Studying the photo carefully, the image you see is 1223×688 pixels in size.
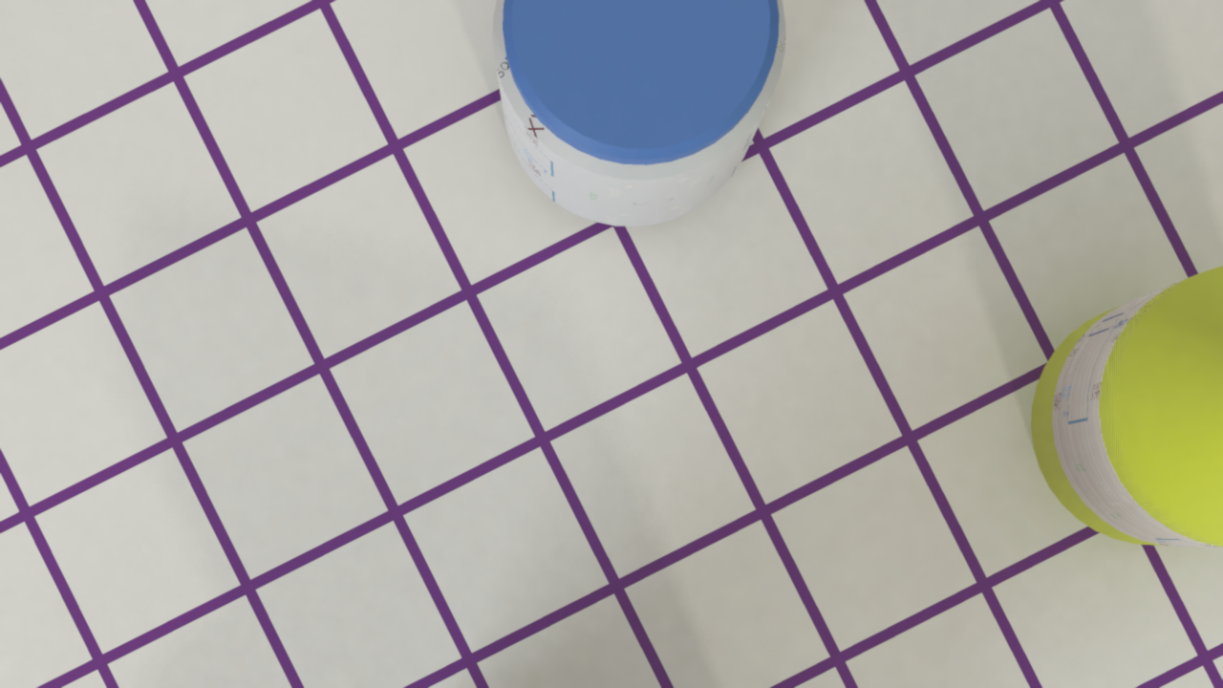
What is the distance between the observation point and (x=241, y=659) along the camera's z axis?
34.73 inches

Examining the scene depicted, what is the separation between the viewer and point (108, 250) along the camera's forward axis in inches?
34.91

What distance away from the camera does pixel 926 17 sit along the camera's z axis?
0.89 metres

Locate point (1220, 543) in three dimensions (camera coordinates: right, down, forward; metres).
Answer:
(0.128, 0.042, 0.752)

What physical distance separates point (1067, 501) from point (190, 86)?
0.783 ft

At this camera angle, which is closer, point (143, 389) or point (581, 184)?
point (581, 184)

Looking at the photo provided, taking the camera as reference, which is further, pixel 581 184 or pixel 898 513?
pixel 898 513

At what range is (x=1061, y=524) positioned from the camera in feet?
2.91

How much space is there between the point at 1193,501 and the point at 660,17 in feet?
0.49

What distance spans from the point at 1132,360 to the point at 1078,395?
0.06 metres

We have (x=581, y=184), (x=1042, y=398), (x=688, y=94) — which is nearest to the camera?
(x=688, y=94)

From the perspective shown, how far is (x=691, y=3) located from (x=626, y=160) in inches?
1.39

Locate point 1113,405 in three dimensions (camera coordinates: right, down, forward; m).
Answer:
(0.105, 0.013, 0.752)

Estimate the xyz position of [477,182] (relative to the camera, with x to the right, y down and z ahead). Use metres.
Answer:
(-0.033, -0.040, 0.889)

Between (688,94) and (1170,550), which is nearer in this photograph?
(688,94)

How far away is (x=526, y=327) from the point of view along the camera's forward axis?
88.7cm

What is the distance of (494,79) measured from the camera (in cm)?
89.0

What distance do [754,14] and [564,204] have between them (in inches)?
5.47

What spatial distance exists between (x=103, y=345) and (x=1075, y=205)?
243 mm

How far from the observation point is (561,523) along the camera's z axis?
0.89m

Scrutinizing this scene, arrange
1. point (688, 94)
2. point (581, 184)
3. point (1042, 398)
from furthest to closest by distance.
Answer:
point (1042, 398) > point (581, 184) > point (688, 94)

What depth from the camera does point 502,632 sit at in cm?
88.3

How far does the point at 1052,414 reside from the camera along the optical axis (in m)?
0.85
